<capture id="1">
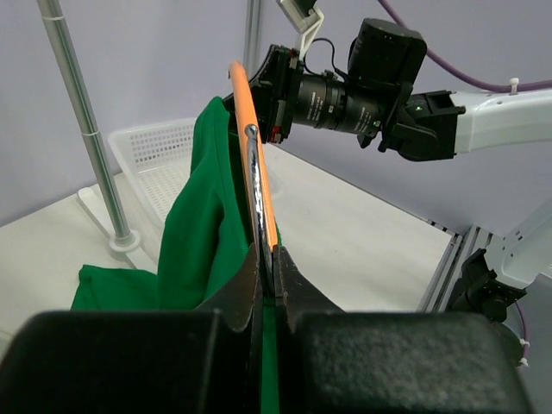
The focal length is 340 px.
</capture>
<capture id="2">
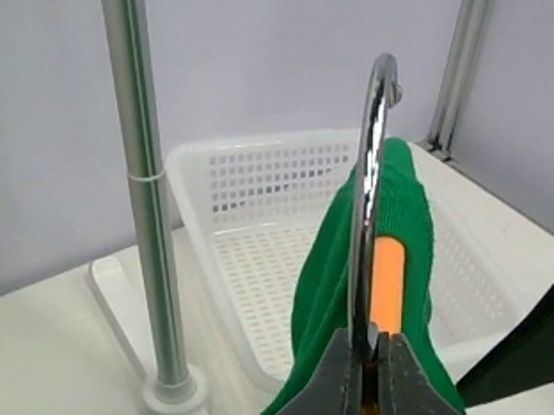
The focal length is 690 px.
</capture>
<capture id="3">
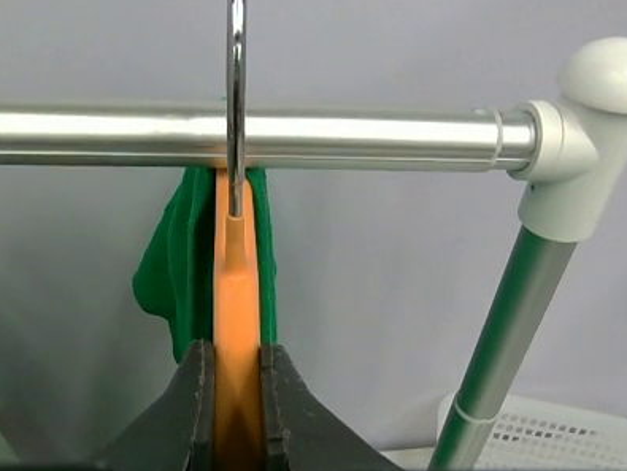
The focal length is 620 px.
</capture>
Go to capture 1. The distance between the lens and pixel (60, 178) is 69 cm.
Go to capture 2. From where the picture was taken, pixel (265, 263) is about 77 cm away.
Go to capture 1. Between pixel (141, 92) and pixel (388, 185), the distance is 66 cm.
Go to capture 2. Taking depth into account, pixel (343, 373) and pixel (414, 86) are 89 cm apart.
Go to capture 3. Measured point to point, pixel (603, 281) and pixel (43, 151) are 56 cm apart.
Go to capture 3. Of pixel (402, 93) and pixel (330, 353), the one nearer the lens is pixel (402, 93).
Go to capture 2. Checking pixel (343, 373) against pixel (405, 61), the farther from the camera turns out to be pixel (405, 61).
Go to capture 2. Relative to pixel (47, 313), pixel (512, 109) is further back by 24 cm.
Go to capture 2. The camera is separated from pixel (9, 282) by 72 cm.
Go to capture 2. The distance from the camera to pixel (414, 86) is 96 cm.
